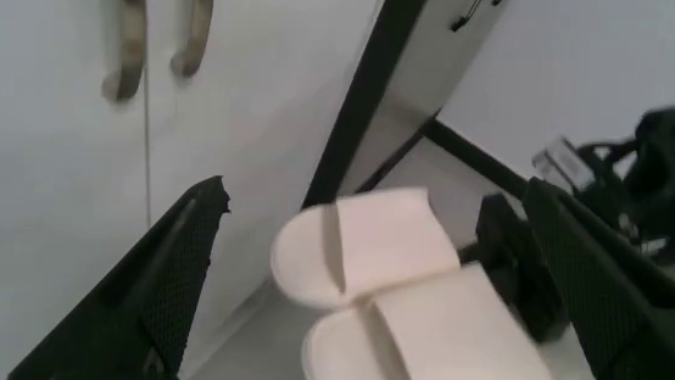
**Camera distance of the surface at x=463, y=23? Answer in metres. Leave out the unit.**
0.91

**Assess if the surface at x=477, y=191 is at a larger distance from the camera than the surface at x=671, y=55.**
Yes.

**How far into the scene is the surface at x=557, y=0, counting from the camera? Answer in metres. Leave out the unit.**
1.25

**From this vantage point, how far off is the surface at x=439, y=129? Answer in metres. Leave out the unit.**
1.64

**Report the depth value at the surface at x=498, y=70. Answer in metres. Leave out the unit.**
1.43

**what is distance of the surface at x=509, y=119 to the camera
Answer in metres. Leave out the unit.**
1.50

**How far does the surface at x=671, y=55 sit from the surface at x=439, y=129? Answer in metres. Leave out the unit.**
0.76

